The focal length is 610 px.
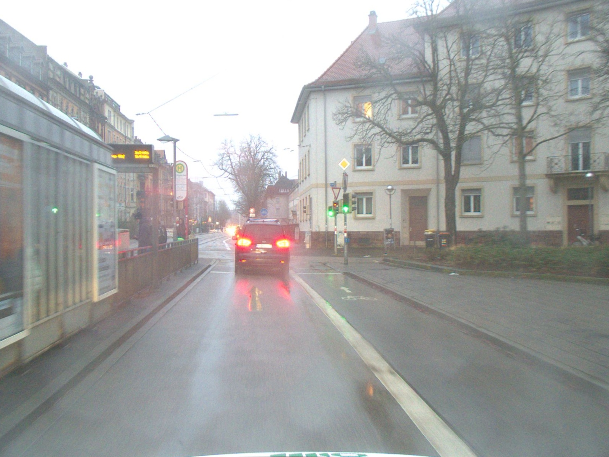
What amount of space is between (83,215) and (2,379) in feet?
10.2

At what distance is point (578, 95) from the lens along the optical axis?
6.04 m

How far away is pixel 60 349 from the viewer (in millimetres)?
6959

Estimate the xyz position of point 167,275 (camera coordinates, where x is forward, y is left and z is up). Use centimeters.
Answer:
(1574, 352, -115)

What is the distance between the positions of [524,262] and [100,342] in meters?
11.5

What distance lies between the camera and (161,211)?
47.9 feet

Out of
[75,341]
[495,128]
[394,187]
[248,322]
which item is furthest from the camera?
[394,187]

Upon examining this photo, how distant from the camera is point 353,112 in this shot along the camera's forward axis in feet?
111

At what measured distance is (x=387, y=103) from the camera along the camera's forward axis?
130ft

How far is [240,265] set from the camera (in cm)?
1953

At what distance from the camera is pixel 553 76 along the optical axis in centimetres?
608

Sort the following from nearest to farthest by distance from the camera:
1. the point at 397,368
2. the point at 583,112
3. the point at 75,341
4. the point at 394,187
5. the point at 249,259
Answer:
1. the point at 583,112
2. the point at 397,368
3. the point at 75,341
4. the point at 249,259
5. the point at 394,187

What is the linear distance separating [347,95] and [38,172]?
35540 mm

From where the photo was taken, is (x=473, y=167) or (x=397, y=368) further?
(x=473, y=167)

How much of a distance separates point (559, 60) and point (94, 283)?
20.8 ft

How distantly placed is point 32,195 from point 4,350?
1736 mm

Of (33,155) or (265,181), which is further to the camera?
(265,181)

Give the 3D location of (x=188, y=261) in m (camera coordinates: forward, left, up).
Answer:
(20.76, 3.94, -1.07)

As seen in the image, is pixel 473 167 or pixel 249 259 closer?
pixel 249 259

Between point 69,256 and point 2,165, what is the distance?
10.3 feet

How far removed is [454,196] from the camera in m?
34.3

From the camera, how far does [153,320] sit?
984 cm

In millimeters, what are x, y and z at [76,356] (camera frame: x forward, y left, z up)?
(6700, 2509, -1344)
